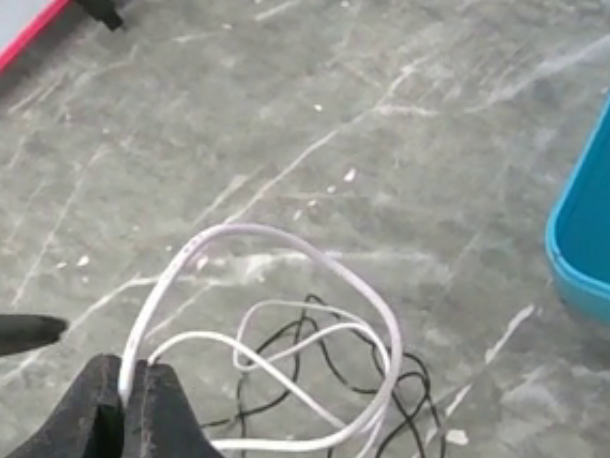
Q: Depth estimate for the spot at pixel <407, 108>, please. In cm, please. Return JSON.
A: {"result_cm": 45}
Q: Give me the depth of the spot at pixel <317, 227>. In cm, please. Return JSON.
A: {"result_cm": 44}
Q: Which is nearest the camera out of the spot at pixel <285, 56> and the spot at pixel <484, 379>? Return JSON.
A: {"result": "spot at pixel <484, 379>"}
